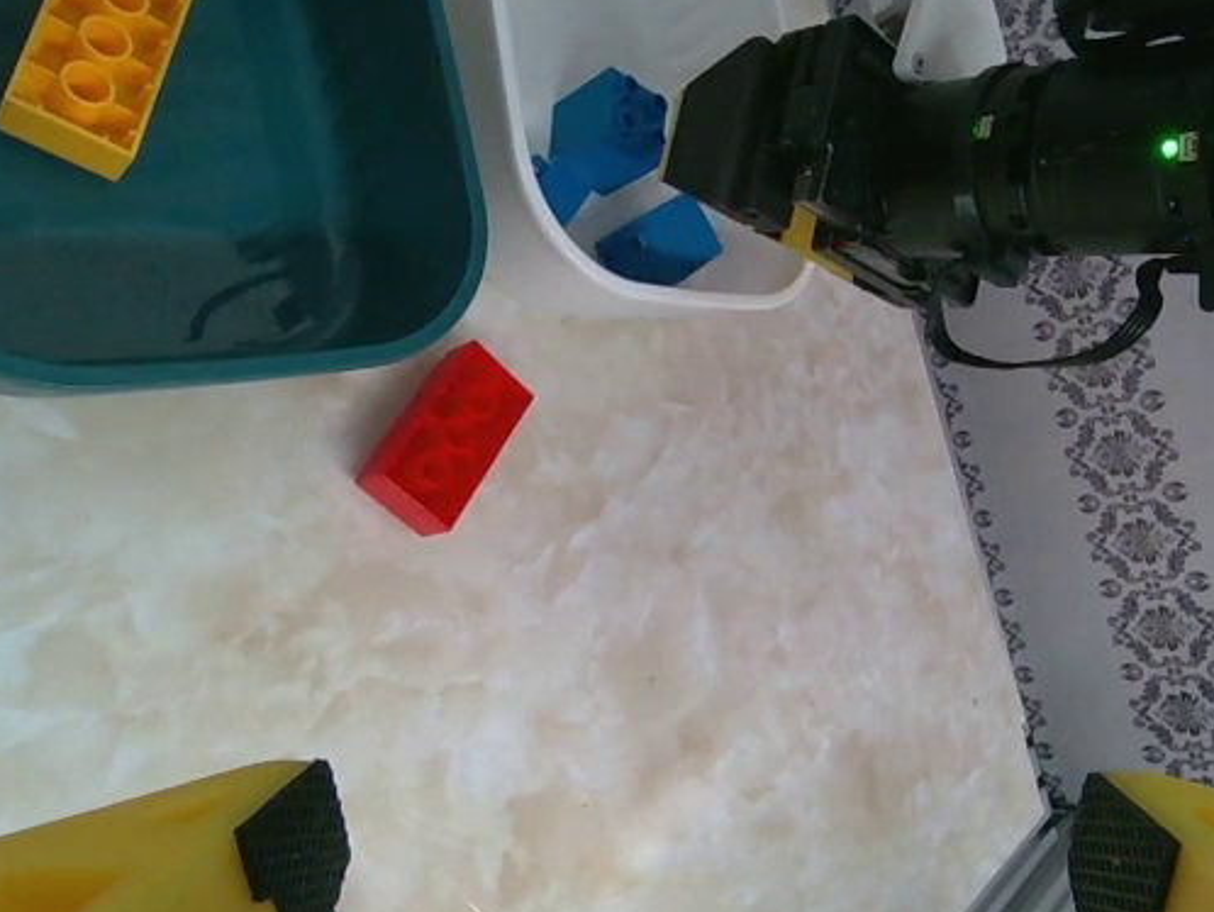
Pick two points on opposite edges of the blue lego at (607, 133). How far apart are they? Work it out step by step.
Real size ≈ 4.2 cm
Endpoints: (582, 175), (637, 86)
Size in pixels = √((637 − 582)² + (175 − 86)²) = 105 px
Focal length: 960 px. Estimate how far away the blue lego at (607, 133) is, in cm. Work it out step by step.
Depth = focal length × real size ÷ size in pixels = 960 × 4.2 ÷ 105 = 38.4 cm
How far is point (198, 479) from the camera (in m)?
0.29
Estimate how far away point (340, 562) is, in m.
0.32
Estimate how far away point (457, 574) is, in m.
0.35
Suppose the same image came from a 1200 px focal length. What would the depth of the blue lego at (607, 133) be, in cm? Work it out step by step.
Depth = focal length × real size ÷ size in pixels = 1200 × 4.2 ÷ 105 = 48.0 cm
